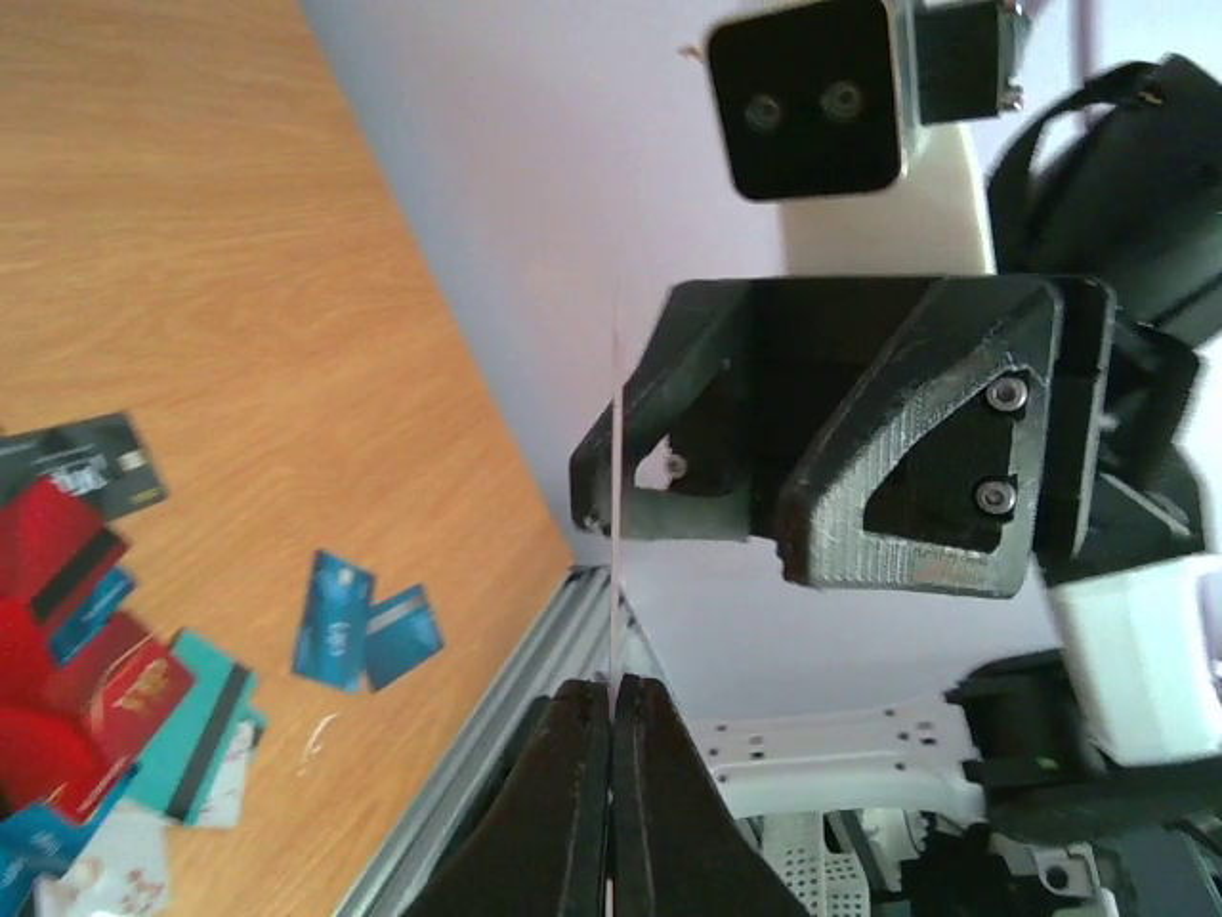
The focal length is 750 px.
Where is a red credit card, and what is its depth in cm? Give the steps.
Location: (125, 682)
Edges: (79, 651), (163, 723)
Size in the image = sqrt((163 - 79)^2 + (723 - 651)^2) = 111 px
True size: about 5.3 cm
Distance = focal length * true size / size in the image = 750 * 5.3 / 111 = 35.8 cm
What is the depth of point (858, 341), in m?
0.17
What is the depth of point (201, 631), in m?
0.41
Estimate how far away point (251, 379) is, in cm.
49.4
